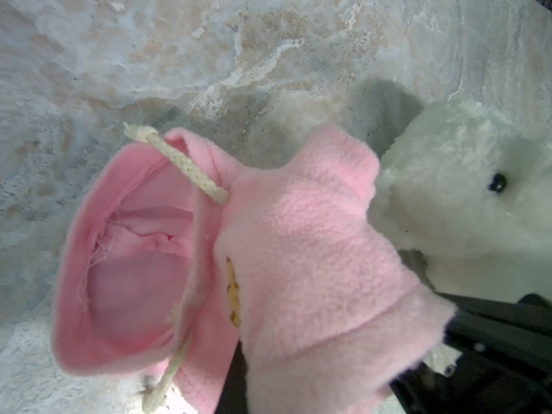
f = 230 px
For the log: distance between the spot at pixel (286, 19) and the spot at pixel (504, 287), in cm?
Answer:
26.7 cm
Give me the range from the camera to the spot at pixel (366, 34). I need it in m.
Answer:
0.259 m
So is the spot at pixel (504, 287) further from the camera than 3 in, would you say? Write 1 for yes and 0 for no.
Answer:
1
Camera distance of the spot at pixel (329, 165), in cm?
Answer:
9.1 cm
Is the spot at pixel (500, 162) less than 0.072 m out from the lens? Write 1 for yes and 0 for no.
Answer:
0
